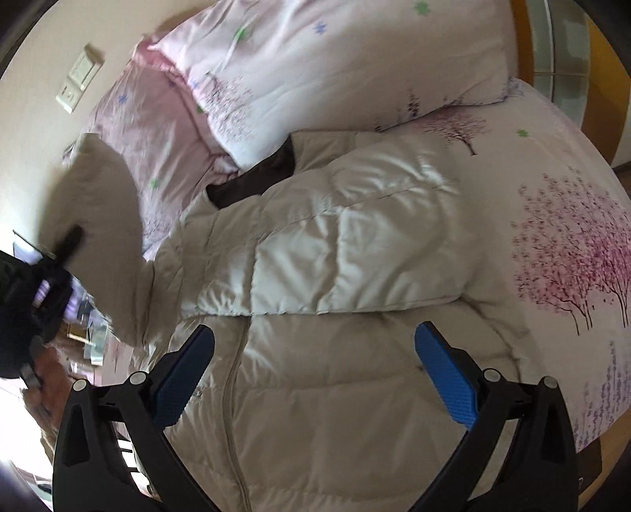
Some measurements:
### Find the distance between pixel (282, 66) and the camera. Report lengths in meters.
0.250

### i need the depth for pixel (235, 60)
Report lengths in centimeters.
25.1

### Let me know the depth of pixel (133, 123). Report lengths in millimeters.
322

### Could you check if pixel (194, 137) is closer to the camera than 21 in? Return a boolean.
true

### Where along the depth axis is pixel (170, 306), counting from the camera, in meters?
0.270

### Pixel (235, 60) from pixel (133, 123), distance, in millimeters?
247

